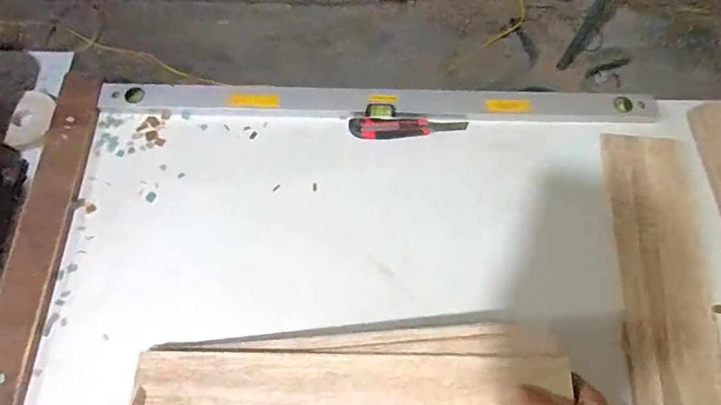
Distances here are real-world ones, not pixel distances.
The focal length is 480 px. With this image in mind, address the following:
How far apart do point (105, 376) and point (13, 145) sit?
724 mm

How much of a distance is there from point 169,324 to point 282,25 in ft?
5.896

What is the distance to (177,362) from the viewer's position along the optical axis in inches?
24.60

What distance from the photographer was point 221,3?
2.121 meters

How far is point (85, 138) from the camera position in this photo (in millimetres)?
833

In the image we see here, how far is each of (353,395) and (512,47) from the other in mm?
1676

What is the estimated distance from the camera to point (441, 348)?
59.8cm

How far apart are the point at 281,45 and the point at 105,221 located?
5.425 ft

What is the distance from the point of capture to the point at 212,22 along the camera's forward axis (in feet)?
7.118

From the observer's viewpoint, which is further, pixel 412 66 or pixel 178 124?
pixel 412 66

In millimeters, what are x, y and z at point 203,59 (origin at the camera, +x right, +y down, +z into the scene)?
(-738, -674, 2237)

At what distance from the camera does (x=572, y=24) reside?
5.860ft

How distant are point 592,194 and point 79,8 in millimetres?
2179

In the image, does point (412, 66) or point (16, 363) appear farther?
point (412, 66)

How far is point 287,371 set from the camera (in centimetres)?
60.3

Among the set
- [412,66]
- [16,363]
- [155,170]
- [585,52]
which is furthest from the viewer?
[412,66]

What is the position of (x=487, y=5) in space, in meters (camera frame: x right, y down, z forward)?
(0.503, -0.779, 1.880)

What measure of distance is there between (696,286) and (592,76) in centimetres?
137.3

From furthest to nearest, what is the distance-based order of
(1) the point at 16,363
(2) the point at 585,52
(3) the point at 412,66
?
1. (3) the point at 412,66
2. (2) the point at 585,52
3. (1) the point at 16,363

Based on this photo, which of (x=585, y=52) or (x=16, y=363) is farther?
(x=585, y=52)

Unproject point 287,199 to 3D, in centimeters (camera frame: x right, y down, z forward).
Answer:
(-12.4, -0.5, 80.3)

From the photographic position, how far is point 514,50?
1892 mm

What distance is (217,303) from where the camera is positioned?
0.749 m
